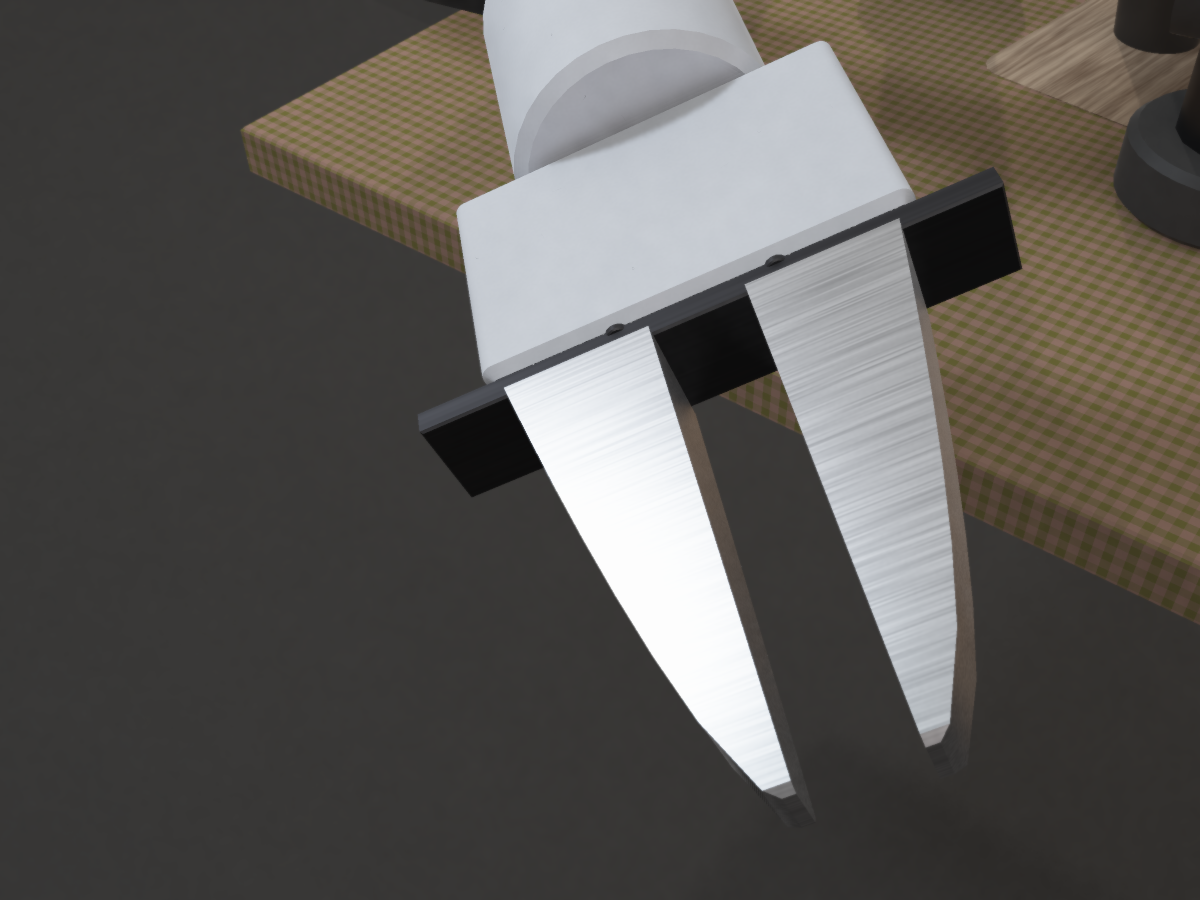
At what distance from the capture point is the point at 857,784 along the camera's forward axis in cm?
121.0

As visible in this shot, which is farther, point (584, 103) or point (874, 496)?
point (584, 103)

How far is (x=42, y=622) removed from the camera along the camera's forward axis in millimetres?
1373

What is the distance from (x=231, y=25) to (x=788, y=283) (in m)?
2.340

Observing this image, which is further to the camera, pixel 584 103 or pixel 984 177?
pixel 584 103

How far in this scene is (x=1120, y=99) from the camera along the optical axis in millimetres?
708

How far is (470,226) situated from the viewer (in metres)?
0.298

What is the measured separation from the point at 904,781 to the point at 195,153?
1.448 meters

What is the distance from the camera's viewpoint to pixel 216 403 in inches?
63.67

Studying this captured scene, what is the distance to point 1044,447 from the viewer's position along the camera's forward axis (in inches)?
20.34

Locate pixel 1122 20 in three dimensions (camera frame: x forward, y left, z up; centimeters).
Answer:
(74.8, -29.6, 24.3)

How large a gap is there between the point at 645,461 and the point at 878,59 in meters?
0.578

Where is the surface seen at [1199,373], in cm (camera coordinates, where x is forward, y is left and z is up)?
(54.6, -24.8, 3.2)

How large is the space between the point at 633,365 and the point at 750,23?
59.0 centimetres

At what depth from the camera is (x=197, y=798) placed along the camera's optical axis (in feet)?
3.993

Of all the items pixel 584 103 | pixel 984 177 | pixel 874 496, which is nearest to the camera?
pixel 874 496

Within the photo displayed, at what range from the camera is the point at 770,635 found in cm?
133.7

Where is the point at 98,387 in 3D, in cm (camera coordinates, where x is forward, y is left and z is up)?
(164.5, 62.5, 7.8)

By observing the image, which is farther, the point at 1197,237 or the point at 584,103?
the point at 1197,237

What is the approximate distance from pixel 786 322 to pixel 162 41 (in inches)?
91.94

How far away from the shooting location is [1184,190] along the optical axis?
0.592 meters

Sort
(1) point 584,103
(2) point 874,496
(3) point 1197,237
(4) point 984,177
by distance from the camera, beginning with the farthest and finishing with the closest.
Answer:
1. (3) point 1197,237
2. (1) point 584,103
3. (4) point 984,177
4. (2) point 874,496

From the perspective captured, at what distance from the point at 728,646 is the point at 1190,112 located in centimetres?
49.8
